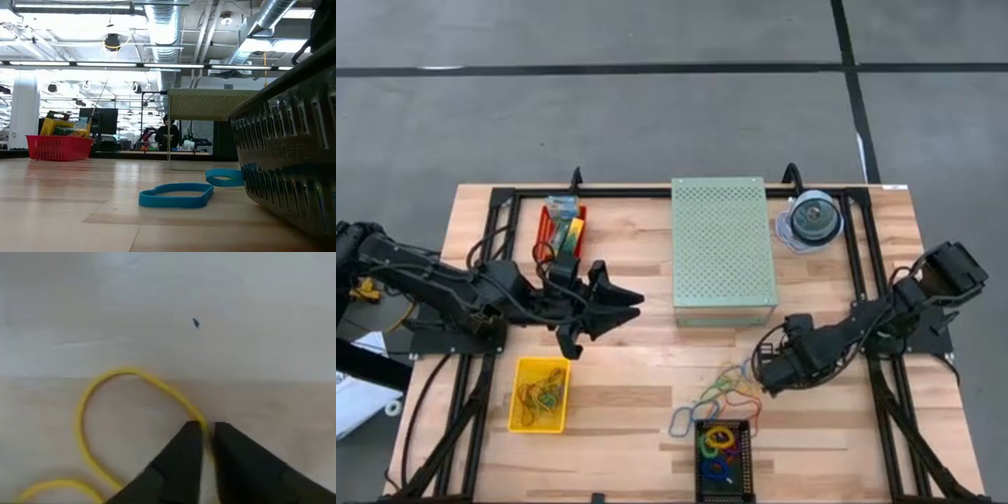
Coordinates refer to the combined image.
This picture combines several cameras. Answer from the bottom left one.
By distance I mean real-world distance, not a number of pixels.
dist the point at (266, 320) to the point at (318, 379): 2.5 centimetres.
the point at (32, 486)–the point at (81, 465) distance: 1.6 centimetres.
depth reading for the point at (266, 320): 10.4 centimetres.
depth to the point at (90, 364): 10.3 centimetres.
